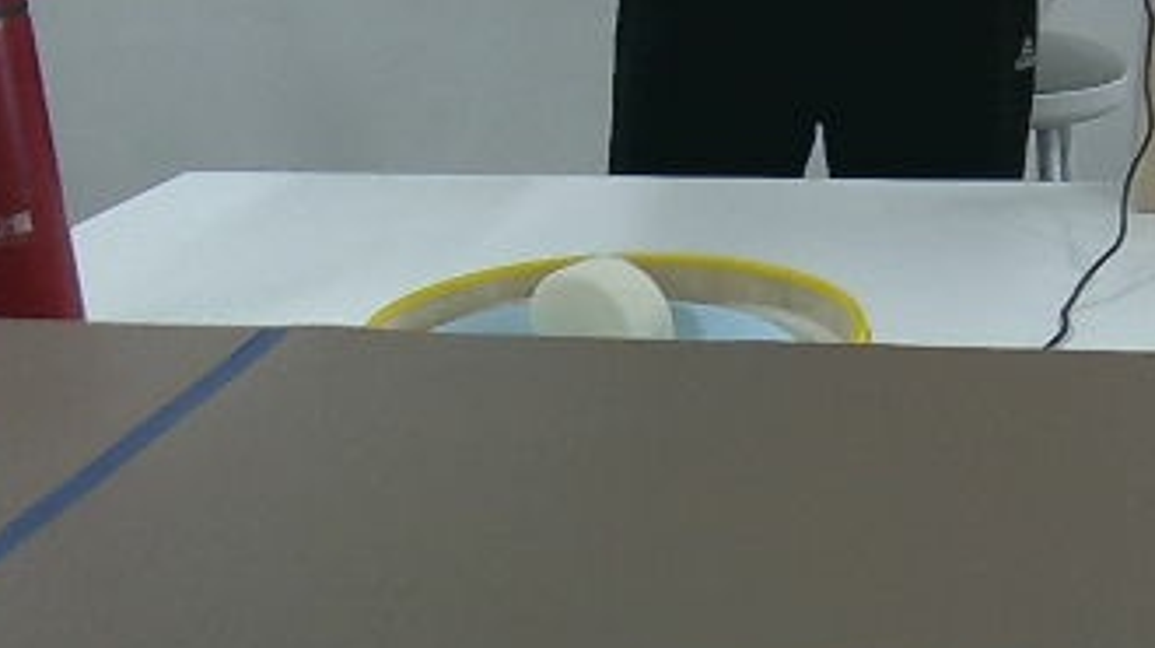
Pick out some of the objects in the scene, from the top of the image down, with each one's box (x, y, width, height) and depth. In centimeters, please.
- yellow rimmed plate: [368, 252, 504, 91]; 77.5 cm
- white round object: [528, 256, 148, 84]; 72.4 cm

